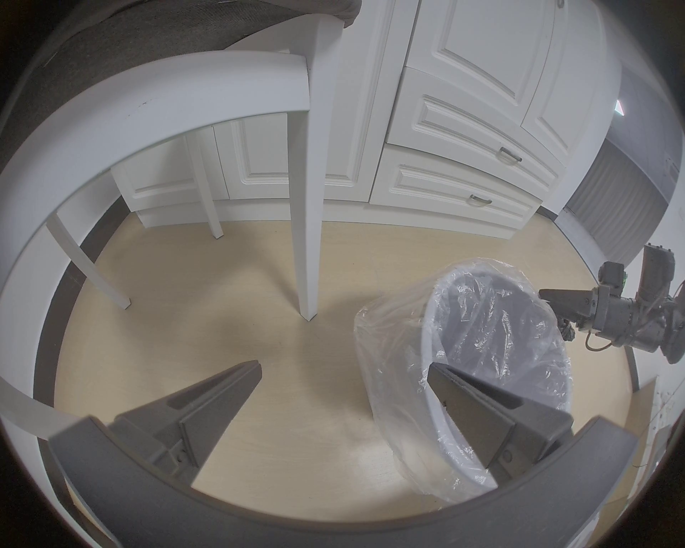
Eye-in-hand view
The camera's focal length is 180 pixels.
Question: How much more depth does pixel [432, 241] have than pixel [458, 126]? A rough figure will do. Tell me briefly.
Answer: Approximately 267 mm.

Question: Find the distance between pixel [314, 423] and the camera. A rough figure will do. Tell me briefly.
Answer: Maybe 258 mm.

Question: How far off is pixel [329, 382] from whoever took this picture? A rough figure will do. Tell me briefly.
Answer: 305 mm from the camera.

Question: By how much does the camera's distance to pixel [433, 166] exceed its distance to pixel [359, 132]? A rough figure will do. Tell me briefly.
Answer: About 74 mm further away.

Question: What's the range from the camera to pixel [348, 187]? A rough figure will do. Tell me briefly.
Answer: Looks like 479 mm.

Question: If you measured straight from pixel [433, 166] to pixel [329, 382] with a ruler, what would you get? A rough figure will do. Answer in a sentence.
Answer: My estimate is 579 mm.

